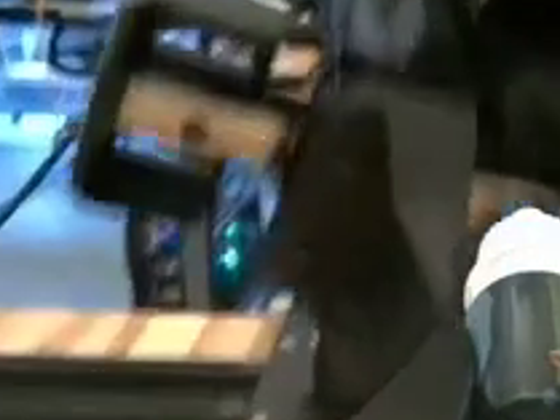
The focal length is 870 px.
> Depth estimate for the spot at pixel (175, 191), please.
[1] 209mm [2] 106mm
[1] 209mm
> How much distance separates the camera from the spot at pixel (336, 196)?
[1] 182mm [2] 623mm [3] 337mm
[1] 182mm
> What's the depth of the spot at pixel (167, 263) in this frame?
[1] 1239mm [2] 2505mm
[2] 2505mm
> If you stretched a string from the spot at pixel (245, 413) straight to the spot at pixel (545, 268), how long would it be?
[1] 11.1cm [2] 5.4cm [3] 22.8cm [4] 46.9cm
[4] 46.9cm
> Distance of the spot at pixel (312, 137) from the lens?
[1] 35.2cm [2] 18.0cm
[2] 18.0cm
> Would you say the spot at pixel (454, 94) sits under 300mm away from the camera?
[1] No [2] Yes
[2] Yes
